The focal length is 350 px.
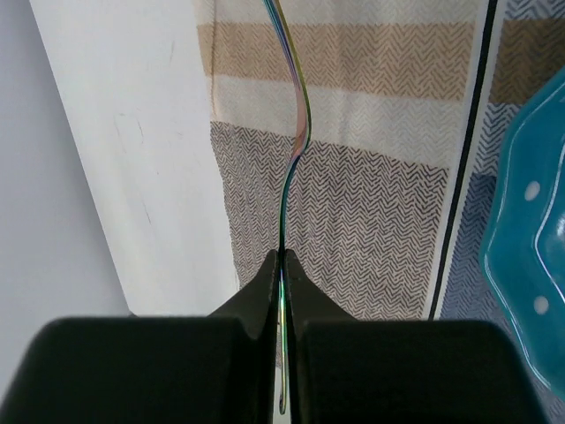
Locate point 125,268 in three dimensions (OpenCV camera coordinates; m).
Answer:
(-0.215, 0.072, 0.461)

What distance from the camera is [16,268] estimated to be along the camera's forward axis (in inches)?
15.88

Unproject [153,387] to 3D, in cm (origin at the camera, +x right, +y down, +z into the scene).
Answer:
(-1.2, 1.5, 3.1)

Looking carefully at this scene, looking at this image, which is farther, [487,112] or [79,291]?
[79,291]

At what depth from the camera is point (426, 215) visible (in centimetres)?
15.6

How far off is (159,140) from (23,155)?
0.211 m

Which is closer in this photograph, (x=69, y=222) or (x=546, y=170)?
(x=546, y=170)

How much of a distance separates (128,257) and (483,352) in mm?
461

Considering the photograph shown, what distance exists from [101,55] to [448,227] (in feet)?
0.960

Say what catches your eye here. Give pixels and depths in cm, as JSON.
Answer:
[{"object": "thin iridescent utensil", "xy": [302, 129], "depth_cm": 17.8}]

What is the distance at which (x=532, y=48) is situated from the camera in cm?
11.0

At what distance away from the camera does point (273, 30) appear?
0.165 meters

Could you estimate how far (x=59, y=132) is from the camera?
0.397 metres

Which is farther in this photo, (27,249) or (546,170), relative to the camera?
(27,249)

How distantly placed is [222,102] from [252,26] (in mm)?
48

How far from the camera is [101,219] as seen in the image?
44.3cm

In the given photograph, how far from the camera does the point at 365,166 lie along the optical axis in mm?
167

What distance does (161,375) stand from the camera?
0.031 metres
